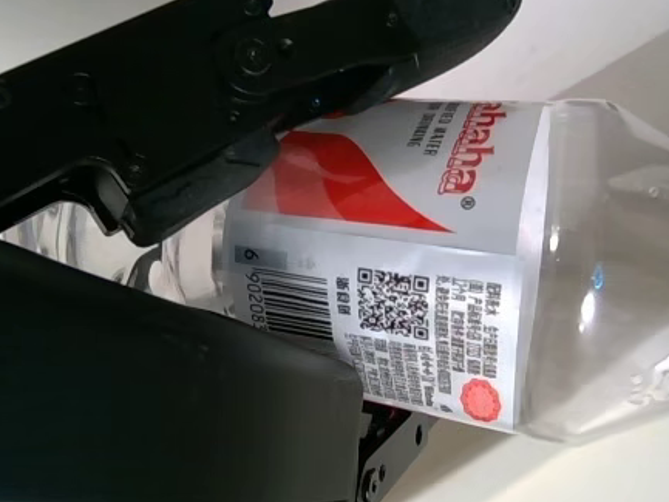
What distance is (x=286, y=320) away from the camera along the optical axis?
0.105 meters

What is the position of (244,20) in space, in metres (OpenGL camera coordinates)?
(-0.013, 0.032, -0.083)

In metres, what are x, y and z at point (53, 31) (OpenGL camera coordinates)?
(-0.107, 0.084, -0.224)

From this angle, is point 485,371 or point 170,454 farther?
point 485,371

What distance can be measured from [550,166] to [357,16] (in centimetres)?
3.6

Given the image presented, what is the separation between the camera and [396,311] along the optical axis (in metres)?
0.095

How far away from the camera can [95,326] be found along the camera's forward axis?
0.060m

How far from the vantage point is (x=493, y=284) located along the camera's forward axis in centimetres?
8.7

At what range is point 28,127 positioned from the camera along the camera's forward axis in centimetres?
7.1

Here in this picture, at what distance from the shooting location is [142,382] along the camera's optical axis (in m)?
0.063

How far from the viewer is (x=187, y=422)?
67 mm

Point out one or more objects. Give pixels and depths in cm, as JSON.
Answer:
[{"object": "red-and-white label", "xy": [417, 241], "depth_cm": 9.1}]

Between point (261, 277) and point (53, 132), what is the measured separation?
0.043m

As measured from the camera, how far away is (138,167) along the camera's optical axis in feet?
0.250

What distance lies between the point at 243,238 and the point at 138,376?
0.146 ft

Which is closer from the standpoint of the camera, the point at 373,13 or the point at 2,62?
the point at 373,13

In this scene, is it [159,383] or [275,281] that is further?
[275,281]

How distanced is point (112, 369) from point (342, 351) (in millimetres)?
49
